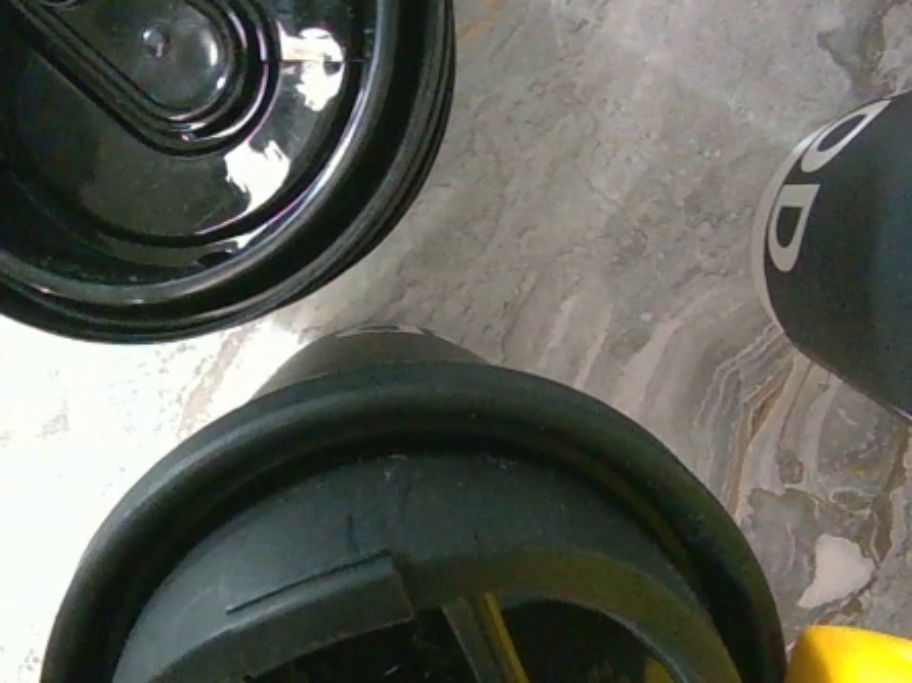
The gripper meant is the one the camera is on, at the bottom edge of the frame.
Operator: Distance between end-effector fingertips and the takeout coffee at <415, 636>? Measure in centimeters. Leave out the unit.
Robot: 1.5
